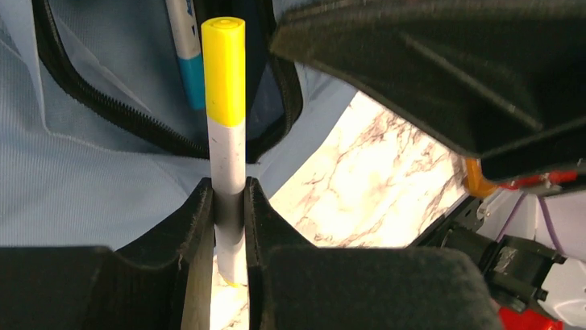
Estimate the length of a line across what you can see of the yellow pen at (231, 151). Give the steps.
Physical size: about 1.1 cm
Endpoints: (210, 151), (244, 151)
Apparent size = 244 - 210 = 34 px
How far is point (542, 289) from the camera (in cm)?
39.5
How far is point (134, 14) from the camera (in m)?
0.160
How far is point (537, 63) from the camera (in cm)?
9.2
